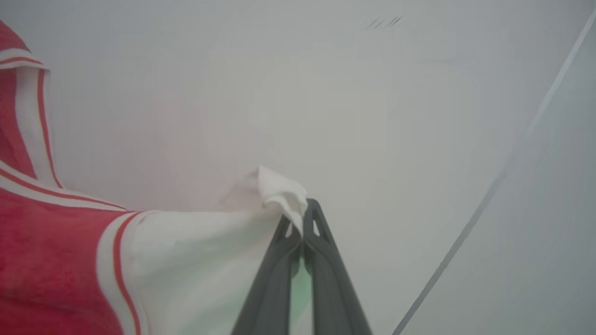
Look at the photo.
[request] Camera-to-point 462,213 range?
A: 67.0cm
B: 45.4cm
C: 30.8cm
[reply] B
[request] Estimate depth: point 434,219.
A: 66.0cm
B: 46.1cm
[reply] B
[request] Say how far point 462,213 is from point 498,137.
A: 71.0cm
B: 33.9cm
C: 7.7cm
D: 16.2cm
[reply] D
[request] What's the spatial distance between point 476,81 and point 507,112?
A: 22.8cm
B: 8.8cm
C: 14.2cm
[reply] B
[request] Next, the distance between point 510,72 and point 434,219.
A: 8.3cm
B: 16.1cm
C: 31.3cm
[reply] C
[request] Can you tell how far point 443,184 is from the camera?
A: 23.7cm
B: 44.9cm
[reply] B
[request] distance from camera to point 510,72?
A: 10.0cm
B: 4.9cm
C: 20.4cm
D: 41.6cm
[reply] D
[request] Along the viewing direction, how far away is point 476,81?
A: 41.9cm
B: 15.1cm
C: 25.2cm
[reply] A
